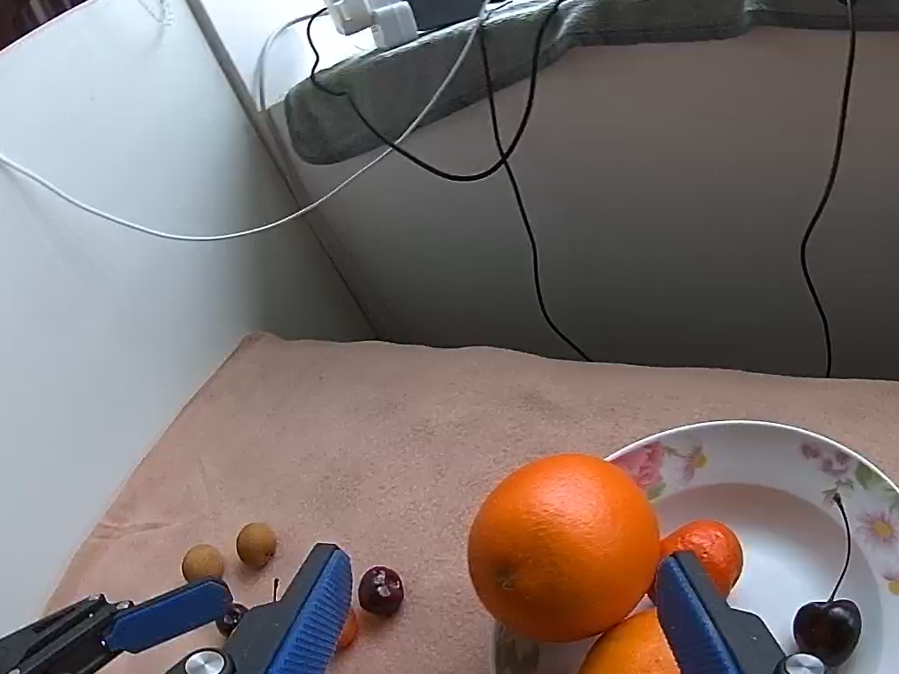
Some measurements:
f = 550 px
Which side should I shove the glossy floral plate @ [769, 482] from, right or left, so it slides out of the frame across the closer side edge?
Answer:
left
In a photo editor, should I drag the dark cherry @ [823, 626] left or right to bring it horizontally closer to the big orange @ [562, 550]?
Answer:
left
False or true: from the camera, it is false that the dark cherry @ [823, 626] is right of the big orange @ [562, 550]?
Answer:
false
In a list sorted by decreasing x-coordinate, would an object exactly at the image centre come after or before the glossy floral plate @ [769, 482]?
Answer:
after
